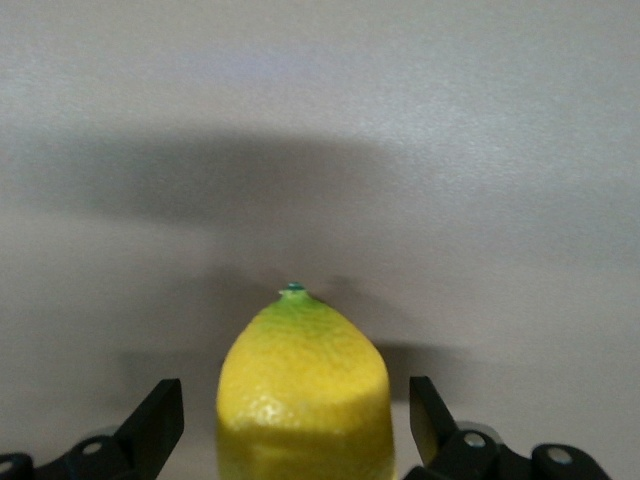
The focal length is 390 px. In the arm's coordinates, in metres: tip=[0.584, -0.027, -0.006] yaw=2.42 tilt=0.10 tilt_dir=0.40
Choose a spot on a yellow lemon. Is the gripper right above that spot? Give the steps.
Yellow lemon: at (302, 391)
Going straight down, the gripper lands at: (296, 382)
Offset right in the image ≈ 0.007 m
Offset up in the image ≈ 0.026 m (measured parallel to the ground, though from here the point appears below the landing spot)
Image right, in the arm's axes = (cos(yaw), sin(yaw)) = (cos(2.42), sin(2.42)) = (-0.751, 0.661)
Image up, in the arm's axes = (-sin(yaw), cos(yaw)) = (-0.661, -0.751)
Move = offset right * image right + offset up * image up = 0.007 * (-0.751, 0.661) + 0.026 * (-0.661, -0.751) = (-0.022, -0.015) m
Target = tip + move = (0.584, -0.027) + (-0.022, -0.015) = (0.562, -0.042) m
Length of the move = sqrt((-0.022)^2 + (-0.015)^2) = 0.027 m
Lined up (within 0.02 m)? 0.027 >= 0.02, so no
